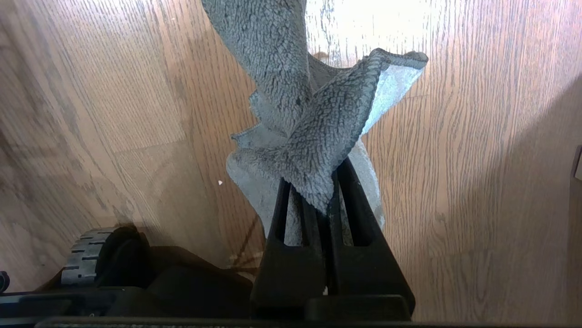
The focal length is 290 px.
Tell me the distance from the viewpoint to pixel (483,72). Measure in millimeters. About 417 millimeters from the camera.
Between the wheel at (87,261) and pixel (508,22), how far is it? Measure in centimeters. Around 68.5 centimeters, point to point.
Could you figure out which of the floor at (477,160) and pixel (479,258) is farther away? pixel (479,258)
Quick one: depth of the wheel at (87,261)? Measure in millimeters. It's 442 millimeters away.
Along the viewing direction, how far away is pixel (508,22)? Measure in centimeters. 39.1 centimeters, roughly.
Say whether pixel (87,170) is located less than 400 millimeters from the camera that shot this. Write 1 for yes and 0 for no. 0
